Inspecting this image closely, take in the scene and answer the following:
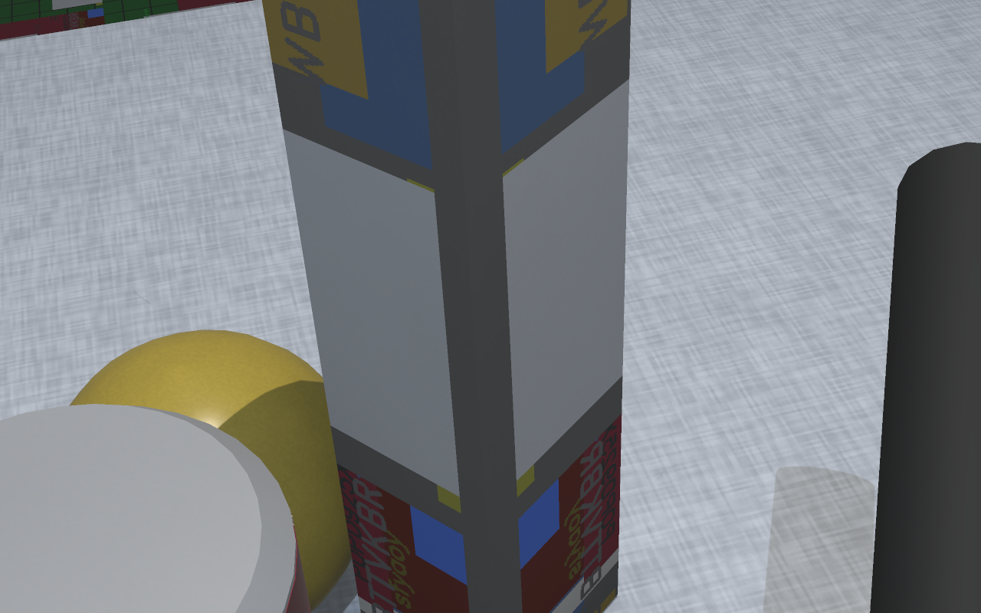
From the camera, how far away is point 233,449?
0.201 meters

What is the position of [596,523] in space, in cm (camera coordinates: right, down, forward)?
(2.3, 4.7, 30.3)

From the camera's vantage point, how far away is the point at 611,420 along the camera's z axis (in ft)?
0.948

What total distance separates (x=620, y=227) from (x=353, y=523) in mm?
86

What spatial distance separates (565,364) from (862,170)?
22.9cm

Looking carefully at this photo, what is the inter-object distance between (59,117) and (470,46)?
13.42 inches

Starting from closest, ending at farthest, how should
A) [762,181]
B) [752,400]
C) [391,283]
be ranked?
[391,283] → [752,400] → [762,181]

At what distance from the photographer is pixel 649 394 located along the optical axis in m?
0.381

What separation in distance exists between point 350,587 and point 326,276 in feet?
0.367

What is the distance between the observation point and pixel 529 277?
9.41 inches

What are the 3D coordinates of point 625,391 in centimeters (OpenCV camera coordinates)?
(3.7, 2.3, 38.3)

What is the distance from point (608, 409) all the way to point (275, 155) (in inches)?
8.97

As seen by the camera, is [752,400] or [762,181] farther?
[762,181]

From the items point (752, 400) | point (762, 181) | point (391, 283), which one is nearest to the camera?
point (391, 283)

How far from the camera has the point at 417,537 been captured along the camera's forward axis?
0.280 metres

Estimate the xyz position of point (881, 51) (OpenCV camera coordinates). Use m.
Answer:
(0.142, -0.093, 0.515)

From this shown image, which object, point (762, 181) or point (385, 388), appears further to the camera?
point (762, 181)

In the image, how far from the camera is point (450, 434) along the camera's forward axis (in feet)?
0.826

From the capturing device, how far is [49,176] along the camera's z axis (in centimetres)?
47.5

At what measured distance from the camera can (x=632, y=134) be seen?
0.480 meters

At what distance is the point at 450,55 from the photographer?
0.199 m

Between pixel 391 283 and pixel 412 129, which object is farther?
pixel 391 283
